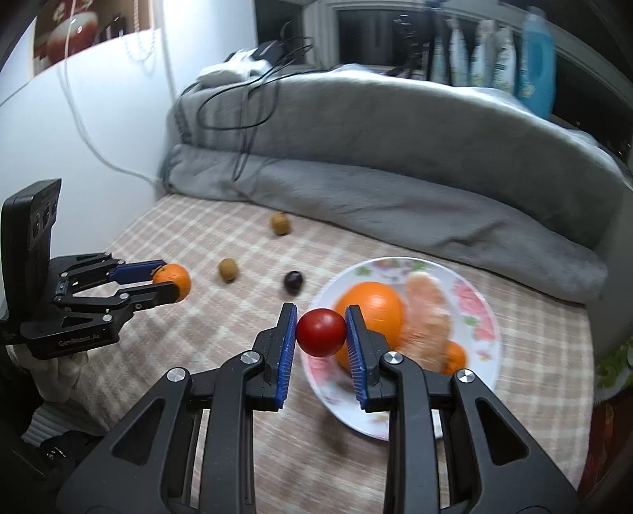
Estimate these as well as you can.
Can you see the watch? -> No
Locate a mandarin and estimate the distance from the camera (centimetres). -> [174, 279], 17.7 cm
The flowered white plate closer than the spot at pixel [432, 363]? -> No
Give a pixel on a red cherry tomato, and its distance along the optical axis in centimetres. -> [321, 332], 10.9 cm
